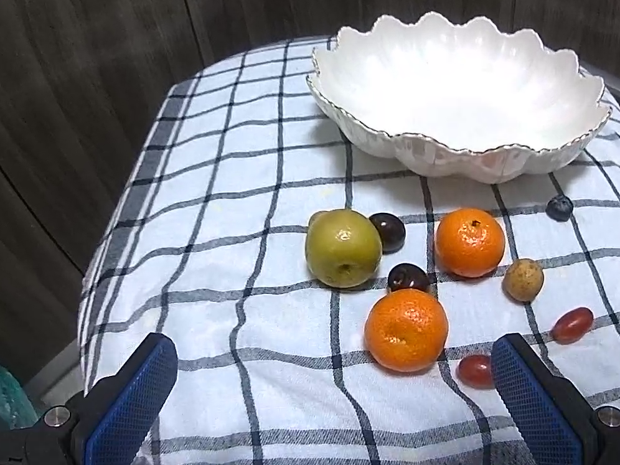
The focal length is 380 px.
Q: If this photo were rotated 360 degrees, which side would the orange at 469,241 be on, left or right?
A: Right
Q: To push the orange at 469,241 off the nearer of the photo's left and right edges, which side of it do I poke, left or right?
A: Left
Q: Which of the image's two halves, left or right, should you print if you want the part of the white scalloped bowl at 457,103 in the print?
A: Right
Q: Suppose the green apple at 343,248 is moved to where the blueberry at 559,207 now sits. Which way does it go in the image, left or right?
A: Right
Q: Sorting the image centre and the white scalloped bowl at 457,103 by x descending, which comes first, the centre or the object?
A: The object
